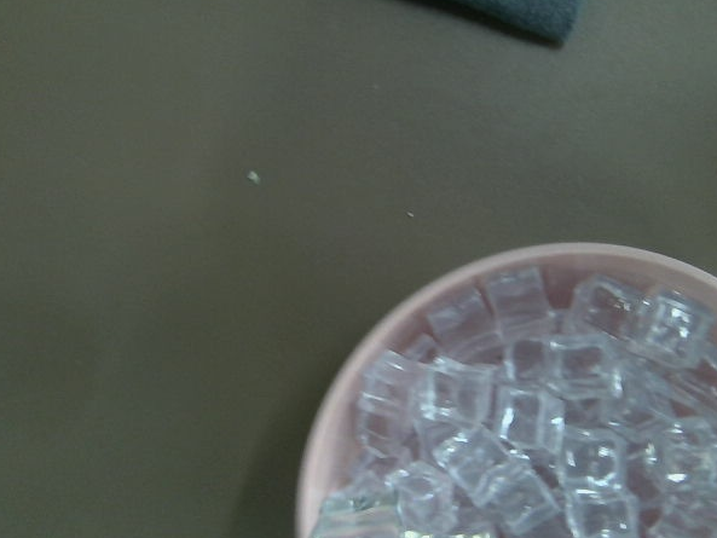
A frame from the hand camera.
Query: Along the viewing direction, how far away is pixel (697, 142)? No need to be exact.
Result: It's 29 cm away.
Query: What depth would a depth sensor at the camera report for pixel (241, 451)? No need to be exact.
Result: 29 cm from the camera.
Query: Determine the distance from pixel (697, 142) to pixel (558, 111). No need to be exact.
Result: Around 7 cm.
Query: 72 cm: is pixel (87, 503) farther than that from the camera?
Result: no
Query: Say the depth of pixel (558, 111). No need to be exact.
Result: The depth is 29 cm.
Query: quick q: pixel (230, 126) under 10 cm from the cam?
Result: no
Query: is pixel (132, 495) further away than 19 cm from cam
Result: yes
